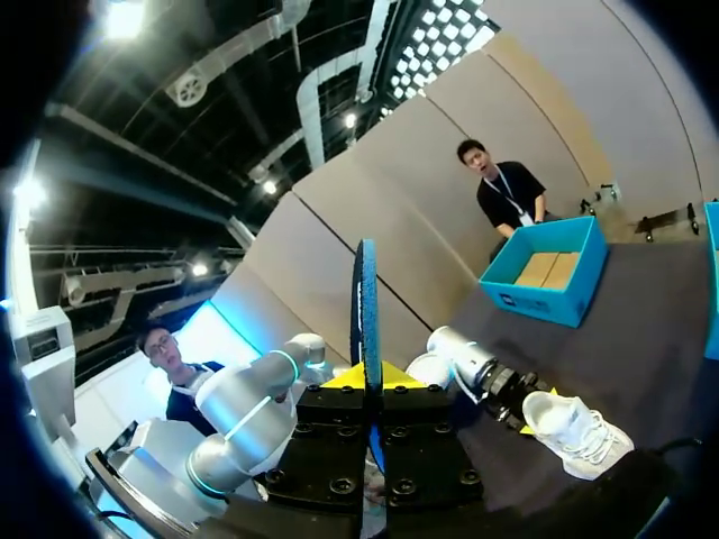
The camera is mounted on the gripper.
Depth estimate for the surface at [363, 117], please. 5.089m
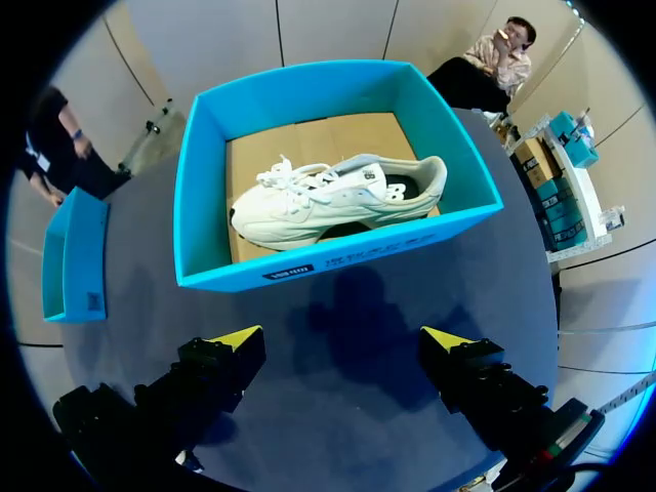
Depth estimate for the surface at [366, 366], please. 0.291m
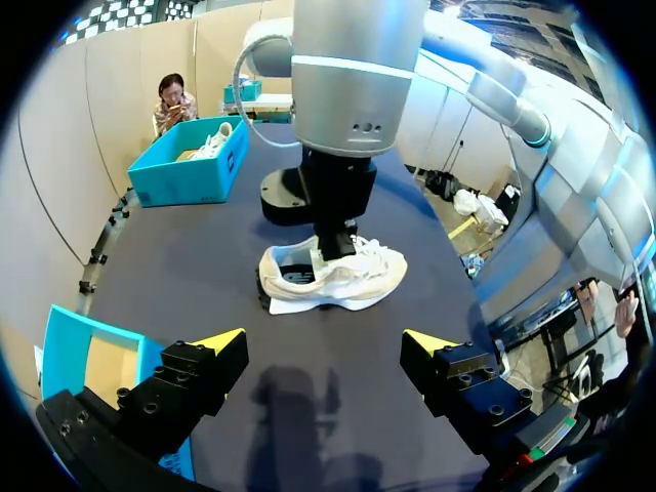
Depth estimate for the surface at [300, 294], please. 0.328m
